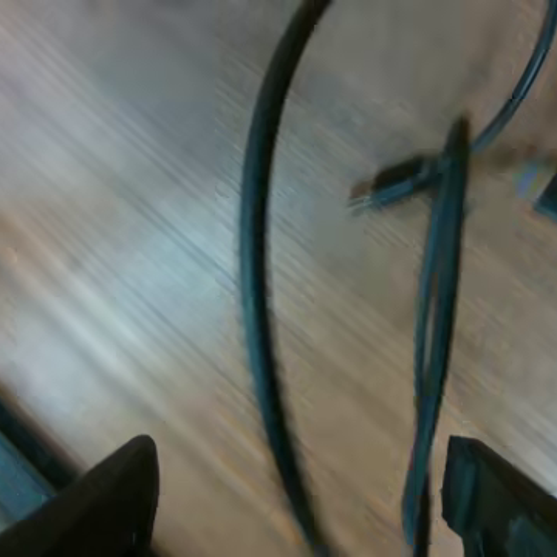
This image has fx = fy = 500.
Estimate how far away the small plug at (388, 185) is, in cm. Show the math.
True size ≈ 3.3 cm
Edges: (350, 201), (436, 167)
Size in the image = √((436 − 350)² + (201 − 167)²) = 92 px
Depth = focal length × true size / size in the image = 500 × 3.3 / 92 = 17.9 cm
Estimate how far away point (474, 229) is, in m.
0.17
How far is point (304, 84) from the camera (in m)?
0.18
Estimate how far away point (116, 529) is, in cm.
7.5
